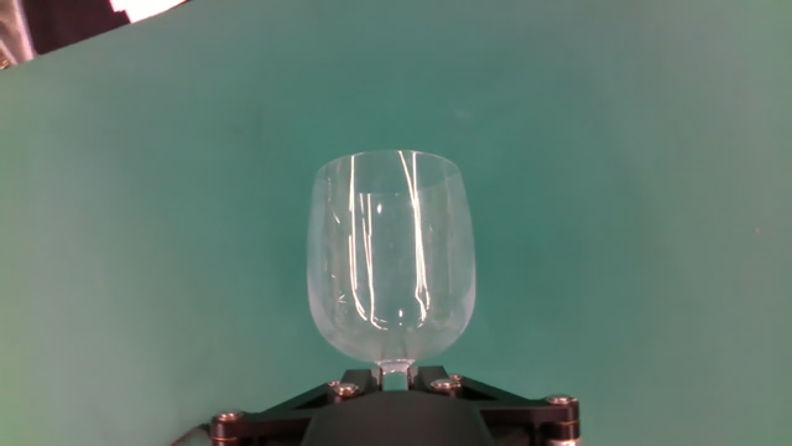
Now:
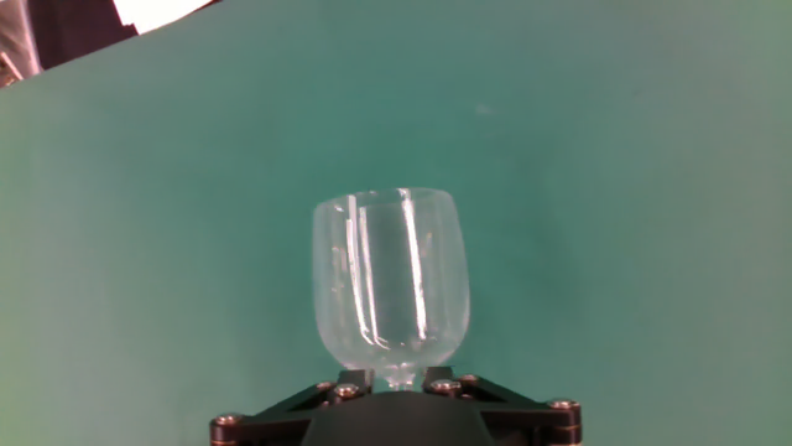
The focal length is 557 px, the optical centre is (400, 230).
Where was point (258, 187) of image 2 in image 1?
[253, 180]
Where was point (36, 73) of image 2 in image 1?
[30, 58]
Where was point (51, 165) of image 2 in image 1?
[51, 151]
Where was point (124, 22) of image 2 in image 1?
[115, 8]
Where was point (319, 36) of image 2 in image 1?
[311, 33]
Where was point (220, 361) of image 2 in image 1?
[222, 340]
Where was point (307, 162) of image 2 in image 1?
[300, 158]
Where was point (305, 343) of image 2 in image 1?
[298, 326]
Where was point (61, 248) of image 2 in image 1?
[66, 233]
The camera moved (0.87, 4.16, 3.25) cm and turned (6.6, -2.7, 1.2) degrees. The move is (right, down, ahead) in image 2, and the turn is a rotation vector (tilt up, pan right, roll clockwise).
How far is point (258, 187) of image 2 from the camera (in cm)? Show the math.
Same point in image 1: (253, 180)
Lens distortion: small
With the camera's turn undone = (253, 180) rotated by (-6.6, 2.7, -1.2) degrees = (281, 247)
Disparity in y = 247 - 187 = 60 px
Pixels from centre = 247 - 230 = 17 px
Depth = (focal length × move down - pixels from centre × move ahead) / disparity = (557 × 4.16 - 17 × 3.25) / 60 = (2317.12 - 55.25) / 60 = 2261.87 / 60 = 37.7 cm
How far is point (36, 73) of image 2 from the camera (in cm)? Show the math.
Same point in image 1: (30, 58)
Lens distortion: small
With the camera's turn undone = (30, 58) rotated by (-6.6, 2.7, -1.2) degrees = (73, 137)
Disparity in y = 137 - 73 = 64 px
Pixels from centre = 137 - 230 = -93 px
Depth = (focal length × move down - pixels from centre × move ahead) / disparity = (557 × 4.16 - (-93) × 3.25) / 64 = (2317.12 - (-302.25)) / 64 = 2619.37 / 64 = 40.9 cm
